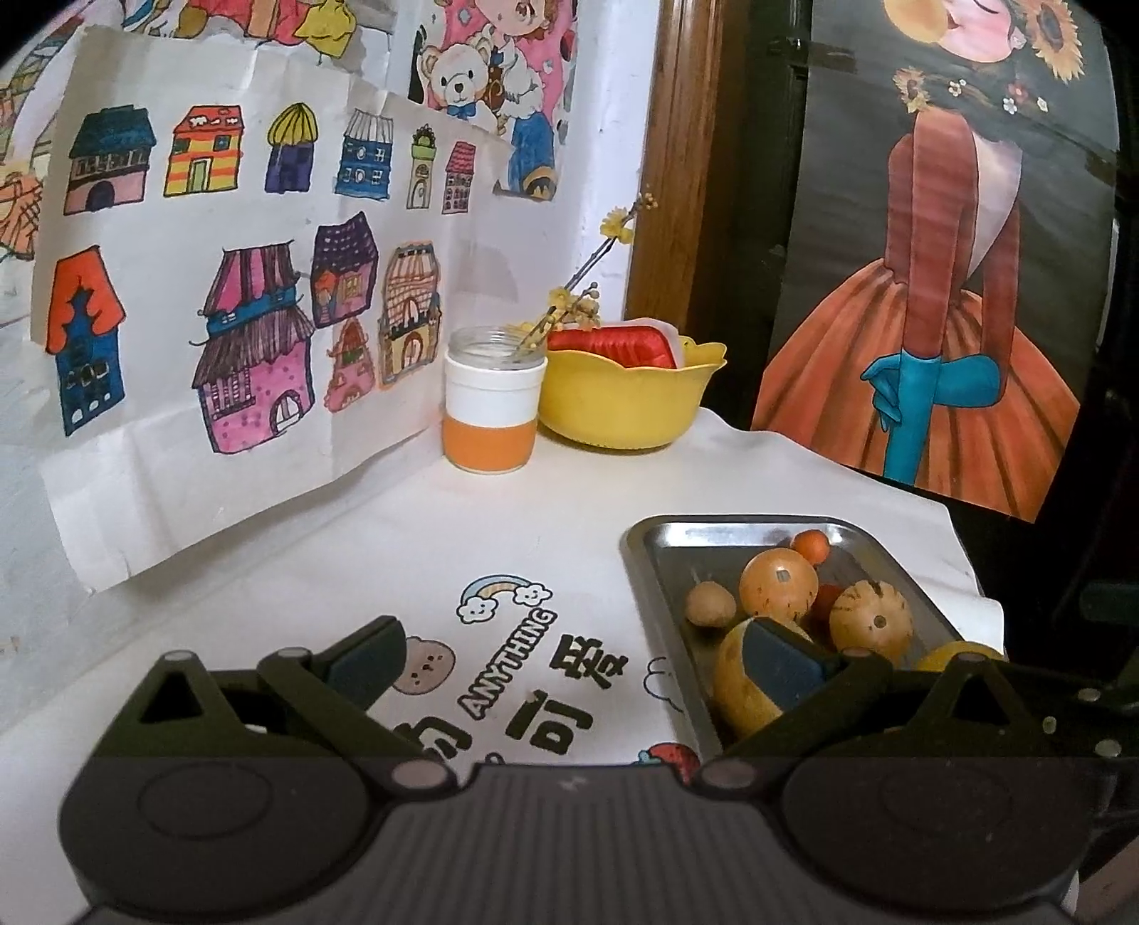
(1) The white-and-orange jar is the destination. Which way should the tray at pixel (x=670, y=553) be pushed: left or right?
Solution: Left.
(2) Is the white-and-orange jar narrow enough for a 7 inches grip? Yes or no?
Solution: Yes.
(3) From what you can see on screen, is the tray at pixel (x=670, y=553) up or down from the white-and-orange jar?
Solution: Down.
